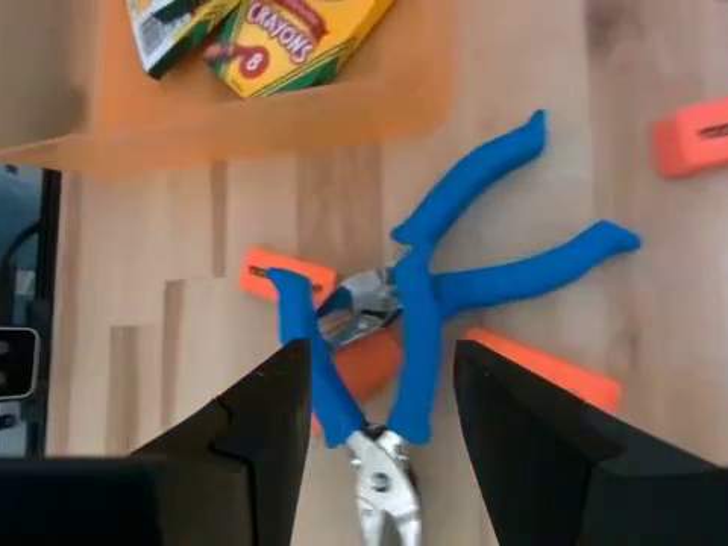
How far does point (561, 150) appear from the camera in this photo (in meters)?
0.20

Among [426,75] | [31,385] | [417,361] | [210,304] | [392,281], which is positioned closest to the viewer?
[417,361]

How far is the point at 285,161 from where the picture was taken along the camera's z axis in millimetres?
253

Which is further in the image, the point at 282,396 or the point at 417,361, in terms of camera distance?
the point at 417,361

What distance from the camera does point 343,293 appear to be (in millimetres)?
216

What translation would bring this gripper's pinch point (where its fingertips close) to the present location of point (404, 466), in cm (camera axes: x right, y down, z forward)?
(1.1, 5.6, 8.1)

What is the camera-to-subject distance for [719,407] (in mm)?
172

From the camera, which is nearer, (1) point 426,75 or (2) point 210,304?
(1) point 426,75

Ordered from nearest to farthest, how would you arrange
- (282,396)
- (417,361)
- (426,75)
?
1. (282,396)
2. (417,361)
3. (426,75)

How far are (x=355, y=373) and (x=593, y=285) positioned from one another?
100 millimetres

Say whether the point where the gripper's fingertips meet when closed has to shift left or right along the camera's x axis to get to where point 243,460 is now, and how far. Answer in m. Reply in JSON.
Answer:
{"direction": "left", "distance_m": 0.019}

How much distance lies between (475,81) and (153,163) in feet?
0.58

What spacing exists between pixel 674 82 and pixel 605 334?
9.7cm

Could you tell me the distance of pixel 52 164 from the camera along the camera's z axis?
265 millimetres

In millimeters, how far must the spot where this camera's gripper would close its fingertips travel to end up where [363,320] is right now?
99

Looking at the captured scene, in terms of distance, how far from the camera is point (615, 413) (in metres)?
0.18

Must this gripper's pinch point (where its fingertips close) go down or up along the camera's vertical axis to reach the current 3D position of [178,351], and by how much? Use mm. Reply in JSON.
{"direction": "down", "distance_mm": 25}

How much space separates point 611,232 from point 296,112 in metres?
0.13

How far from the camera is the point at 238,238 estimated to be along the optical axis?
26.0 centimetres

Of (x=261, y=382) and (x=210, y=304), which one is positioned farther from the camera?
(x=210, y=304)

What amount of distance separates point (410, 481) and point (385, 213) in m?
0.12

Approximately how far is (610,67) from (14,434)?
386mm

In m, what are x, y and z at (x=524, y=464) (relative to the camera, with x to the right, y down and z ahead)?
(0.024, 0.029, 0.074)

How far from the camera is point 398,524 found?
0.630 ft

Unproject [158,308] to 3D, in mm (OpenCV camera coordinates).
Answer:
(-119, 21, 278)

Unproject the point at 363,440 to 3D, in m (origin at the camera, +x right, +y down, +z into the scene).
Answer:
(-0.001, 0.065, 0.189)

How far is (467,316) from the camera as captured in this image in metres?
0.21
